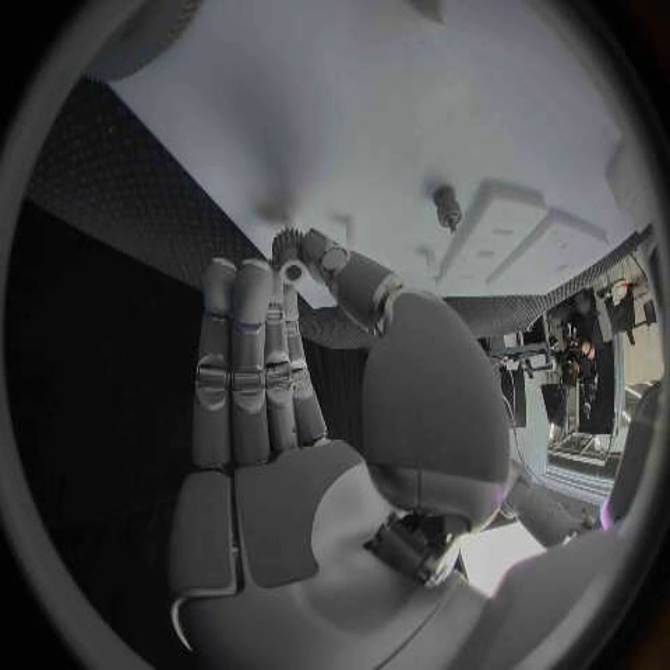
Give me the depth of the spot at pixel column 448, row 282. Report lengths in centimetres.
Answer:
The camera is 18.4 centimetres from the spot at pixel column 448, row 282.
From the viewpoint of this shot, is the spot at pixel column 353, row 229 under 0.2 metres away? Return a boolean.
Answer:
true
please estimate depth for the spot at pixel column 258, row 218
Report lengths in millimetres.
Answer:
Roughly 110 millimetres.
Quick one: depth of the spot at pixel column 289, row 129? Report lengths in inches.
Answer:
Somewhere near 2.4 inches.
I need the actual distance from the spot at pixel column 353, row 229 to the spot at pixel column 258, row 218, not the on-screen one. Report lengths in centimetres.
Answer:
~6.4 centimetres
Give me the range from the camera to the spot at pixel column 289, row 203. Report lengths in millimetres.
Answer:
Looks like 101 millimetres.
